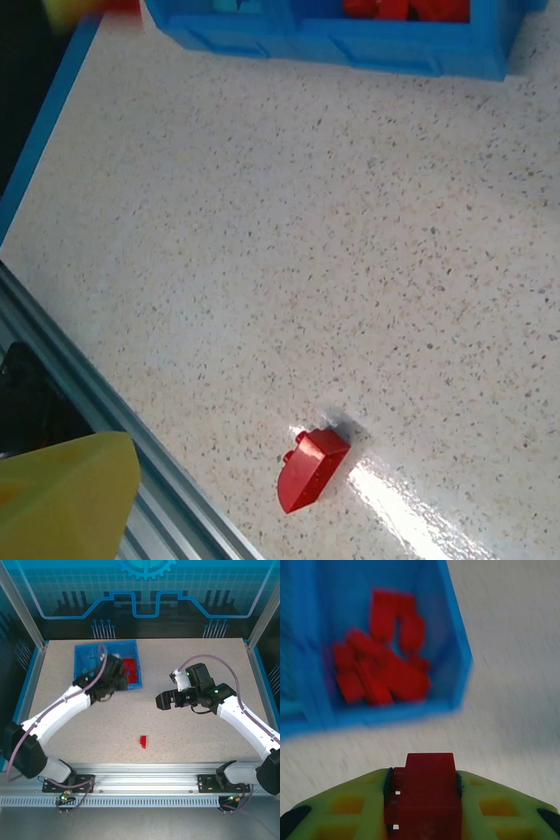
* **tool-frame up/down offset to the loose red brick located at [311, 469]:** Down by 15 cm.
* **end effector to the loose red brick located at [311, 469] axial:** 13 cm.
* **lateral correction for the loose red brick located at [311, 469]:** Left by 2 cm.
